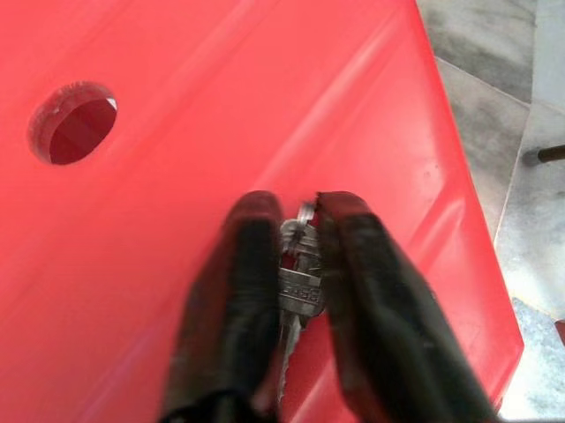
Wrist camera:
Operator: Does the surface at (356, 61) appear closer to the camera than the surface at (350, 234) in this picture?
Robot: no
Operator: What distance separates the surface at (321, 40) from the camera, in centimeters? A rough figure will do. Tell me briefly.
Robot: Somewhere near 12 centimetres.
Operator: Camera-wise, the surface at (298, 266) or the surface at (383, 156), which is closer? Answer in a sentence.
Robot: The surface at (298, 266) is closer.
